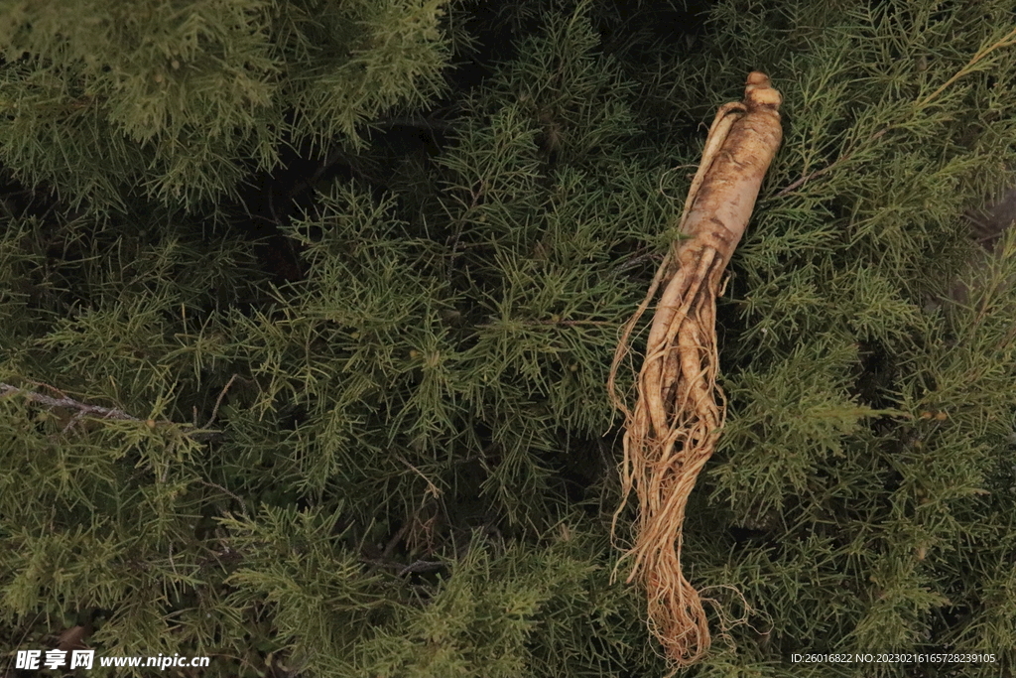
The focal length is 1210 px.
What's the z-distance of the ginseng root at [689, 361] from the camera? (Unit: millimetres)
Its depth is about 607 millimetres.

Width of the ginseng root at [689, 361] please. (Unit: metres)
Something like 0.052 metres.

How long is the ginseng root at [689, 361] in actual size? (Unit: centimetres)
Around 29.5 centimetres, longest side.

